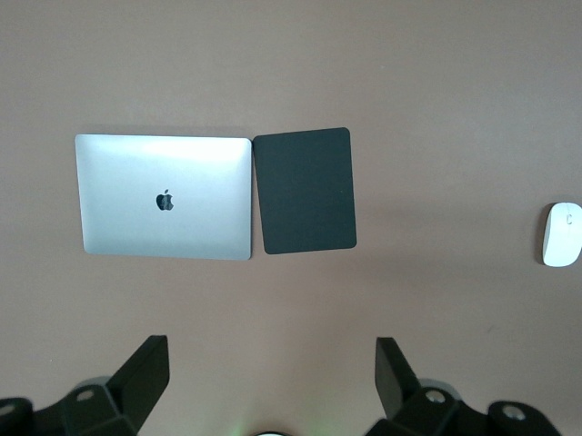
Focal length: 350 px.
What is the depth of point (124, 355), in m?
0.677
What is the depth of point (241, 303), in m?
0.651
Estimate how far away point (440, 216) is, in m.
0.612
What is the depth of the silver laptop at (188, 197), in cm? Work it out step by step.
True size: about 30.3 cm
Endpoints: (80, 194), (251, 199)
Apparent size = sqrt((251 - 80)^2 + (199 - 194)^2) = 171 px
Distance from the camera = focal length * true size / apparent size = 350 * 30.3 / 171 = 62.0 cm
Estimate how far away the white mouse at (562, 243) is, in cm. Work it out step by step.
True size: about 11.2 cm
Endpoints: (562, 203), (562, 266)
Apparent size = 266 - 203 = 63 px
Distance from the camera = focal length * true size / apparent size = 350 * 11.2 / 63 = 62.2 cm
